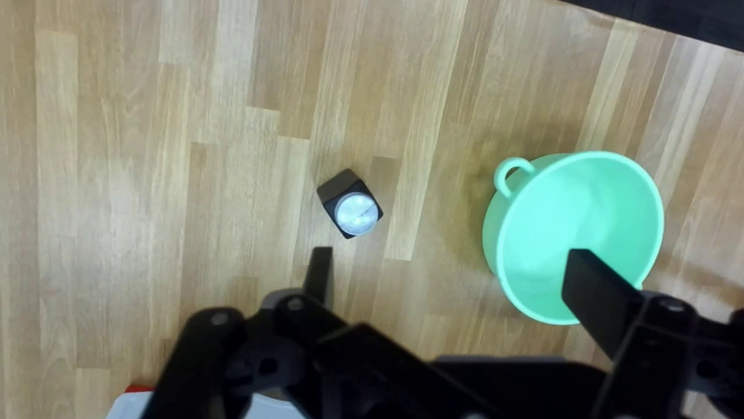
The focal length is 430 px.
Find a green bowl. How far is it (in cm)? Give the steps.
Pixel: (577, 201)
Edge pixels: (483, 246), (663, 230)
Apparent span = √((663 - 483)² + (246 - 230)²) = 181 px
Actual span ≈ 15.7 cm
Distance from the camera = focal length · actual span / apparent span = 430 · 15.7 / 181 = 37.3 cm
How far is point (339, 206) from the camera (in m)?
0.304
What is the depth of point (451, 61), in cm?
35.9
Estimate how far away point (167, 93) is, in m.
0.326
